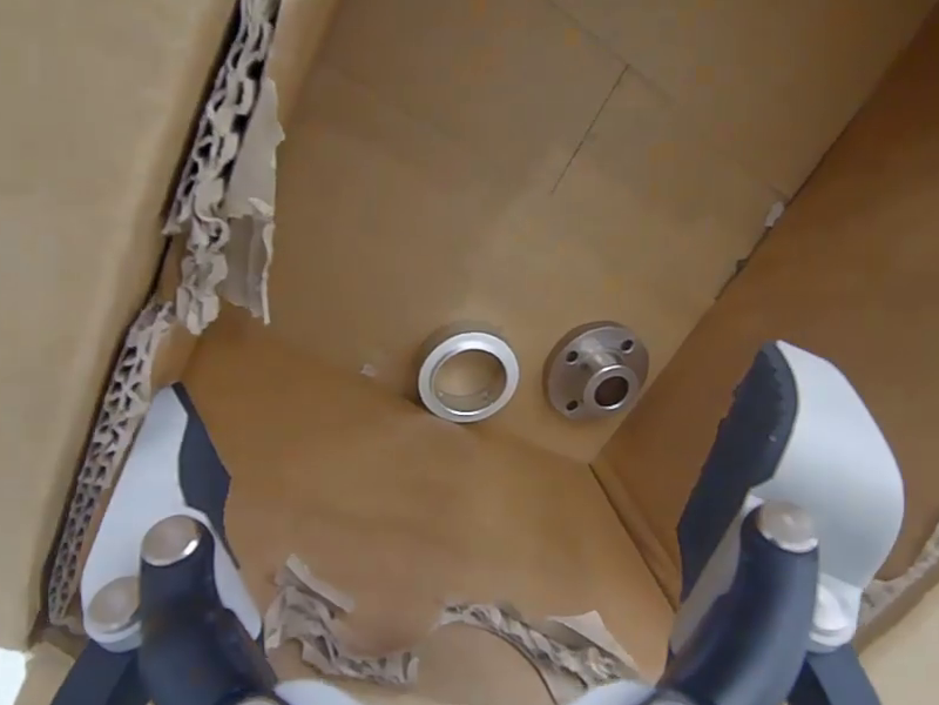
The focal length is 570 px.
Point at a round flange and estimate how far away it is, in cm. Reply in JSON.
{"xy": [598, 369], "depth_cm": 28.2}
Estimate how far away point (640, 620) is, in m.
0.223
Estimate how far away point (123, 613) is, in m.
0.075
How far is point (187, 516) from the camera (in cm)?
8.0
